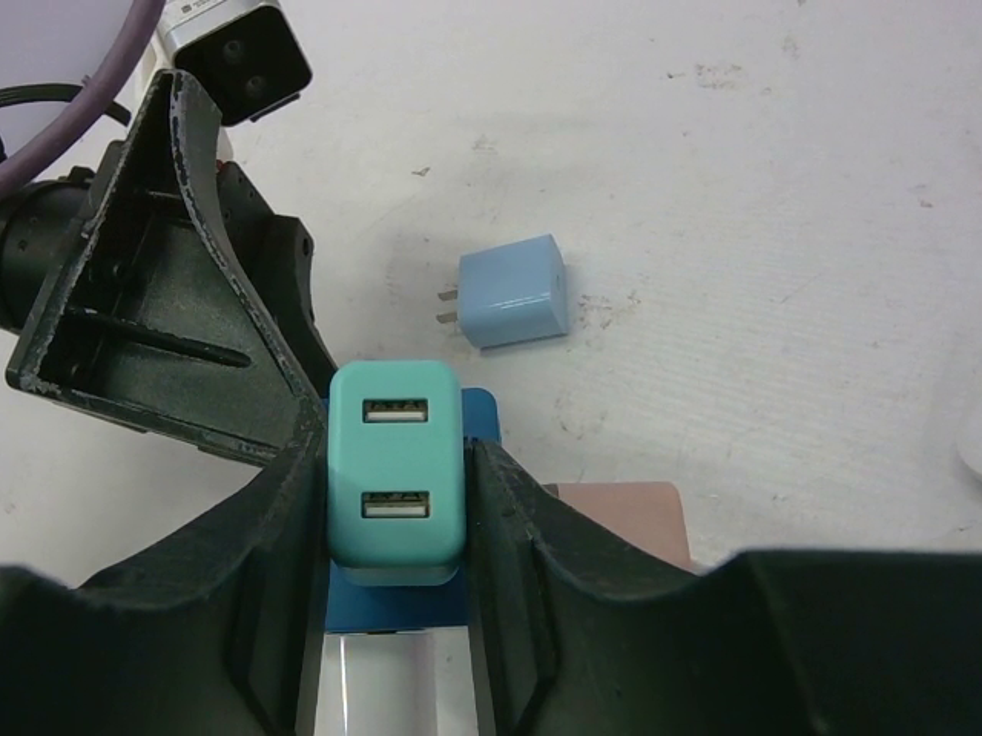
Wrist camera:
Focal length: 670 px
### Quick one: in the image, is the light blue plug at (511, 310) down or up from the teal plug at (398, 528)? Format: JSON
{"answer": "up"}

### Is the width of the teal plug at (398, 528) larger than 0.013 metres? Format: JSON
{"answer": true}

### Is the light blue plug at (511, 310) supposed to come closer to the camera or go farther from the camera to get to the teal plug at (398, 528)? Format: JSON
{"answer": "closer"}

